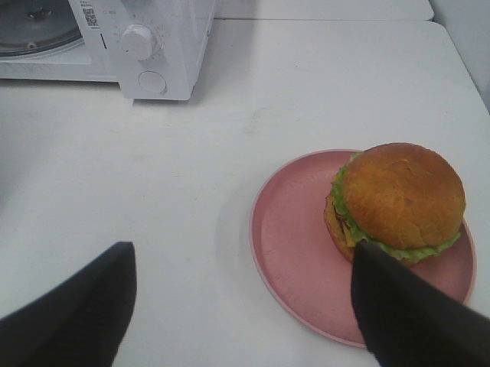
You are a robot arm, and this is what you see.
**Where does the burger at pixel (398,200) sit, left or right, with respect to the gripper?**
right

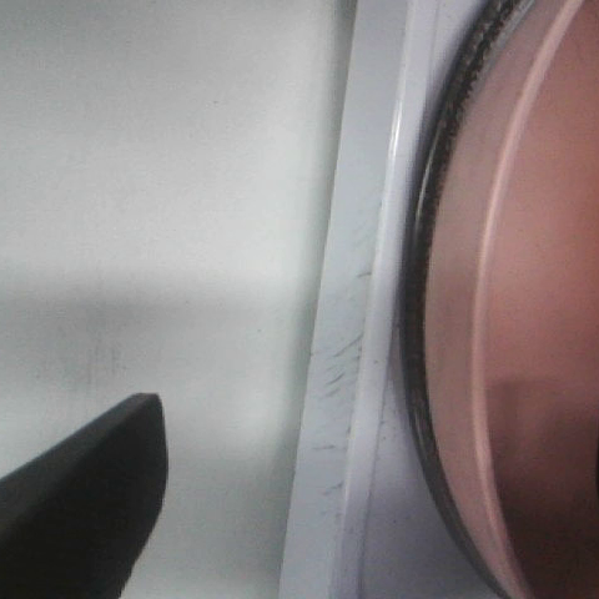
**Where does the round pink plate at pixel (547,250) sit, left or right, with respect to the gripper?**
right

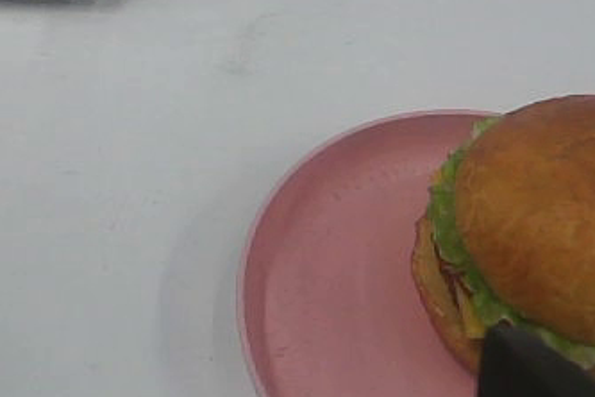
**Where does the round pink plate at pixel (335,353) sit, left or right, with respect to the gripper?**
right

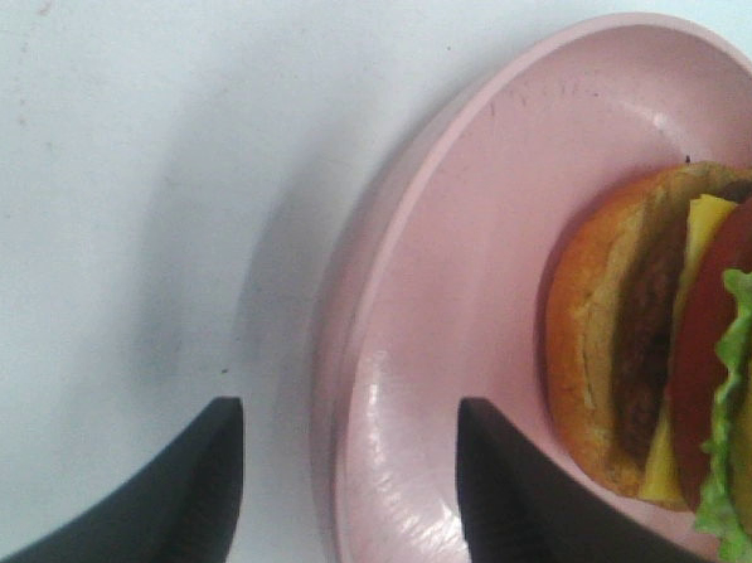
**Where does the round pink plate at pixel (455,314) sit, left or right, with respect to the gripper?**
right

